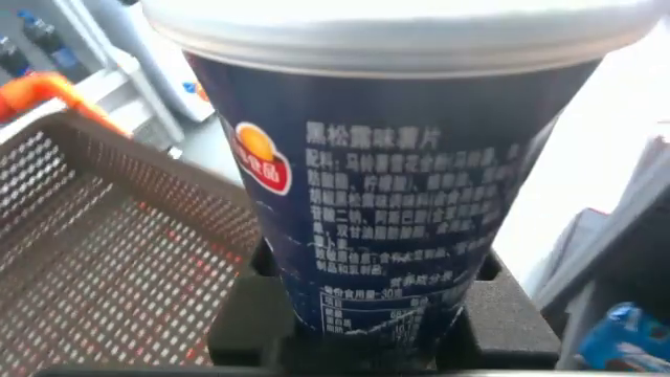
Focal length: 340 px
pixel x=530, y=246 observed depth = 47.6 inches
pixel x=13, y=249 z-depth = 14.7 inches
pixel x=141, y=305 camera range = 12.6 inches
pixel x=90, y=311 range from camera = 12.7 inches
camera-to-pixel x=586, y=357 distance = 19.0 inches
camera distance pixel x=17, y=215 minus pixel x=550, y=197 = -36.5 inches
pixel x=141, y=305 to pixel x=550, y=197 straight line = 56.0 inches
